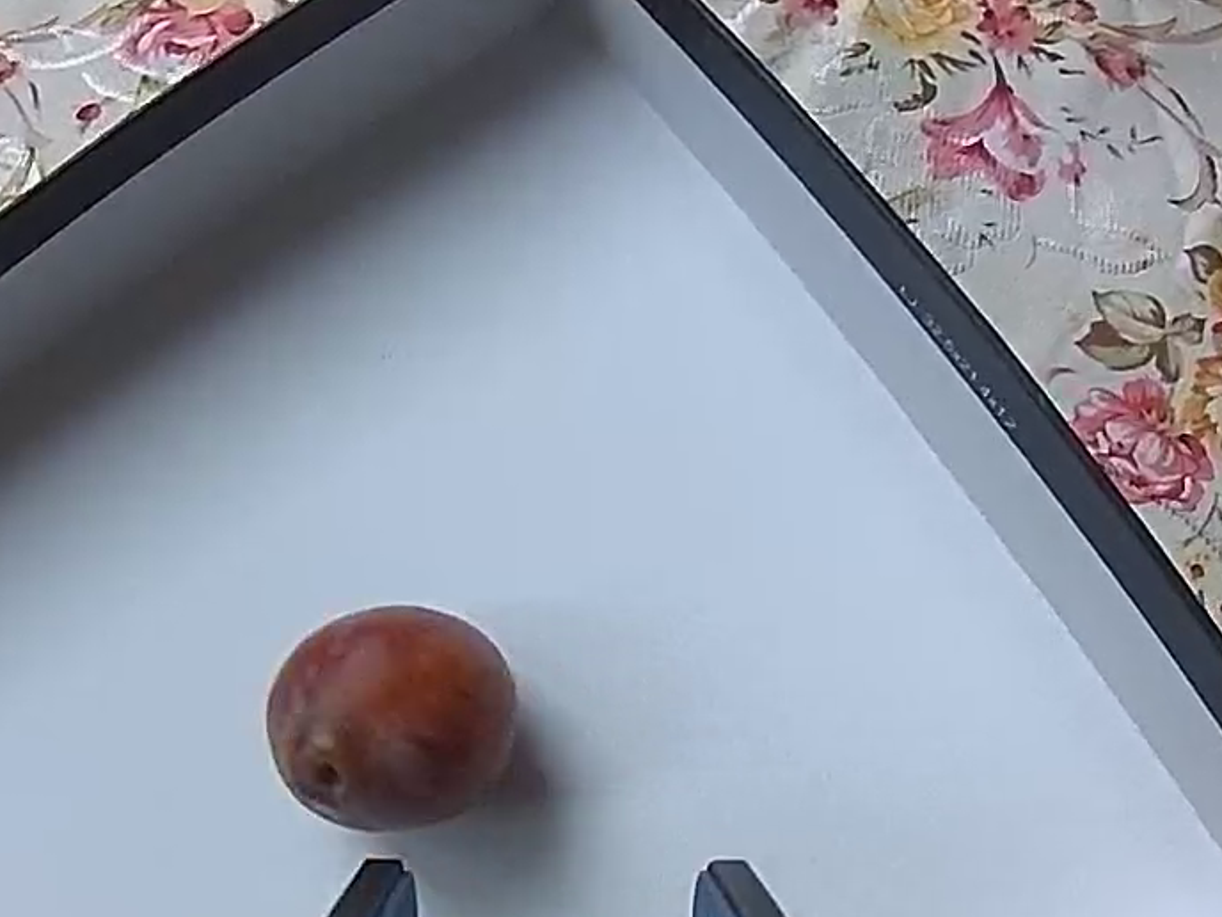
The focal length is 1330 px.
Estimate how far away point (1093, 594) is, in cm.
18.9
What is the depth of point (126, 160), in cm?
19.9
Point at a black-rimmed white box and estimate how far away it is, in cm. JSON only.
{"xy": [487, 297], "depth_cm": 22.4}
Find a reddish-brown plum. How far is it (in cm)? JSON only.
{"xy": [389, 722], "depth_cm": 17.9}
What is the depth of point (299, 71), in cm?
20.6
